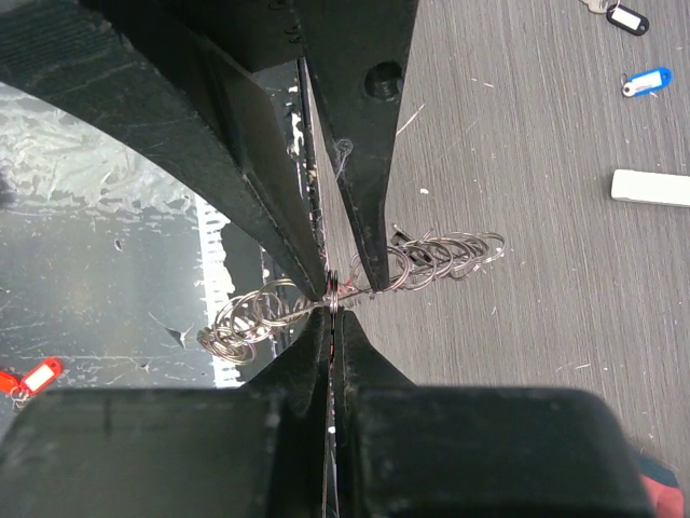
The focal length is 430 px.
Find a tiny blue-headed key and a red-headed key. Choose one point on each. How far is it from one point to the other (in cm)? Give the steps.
Tiny blue-headed key: at (652, 80), depth: about 45.6 cm
Red-headed key: at (49, 369), depth: about 46.3 cm
Gap across the image: about 73.4 cm
Depth gap = 46.3 - 45.6 = 0.7 cm
Straight-line distance = sqrt(gap across the image^2 + depth gap^2) = sqrt(73.4^2 + 0.7^2) = 73.4 cm
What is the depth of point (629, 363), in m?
0.456
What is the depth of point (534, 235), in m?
0.461
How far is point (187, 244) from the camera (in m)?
0.469
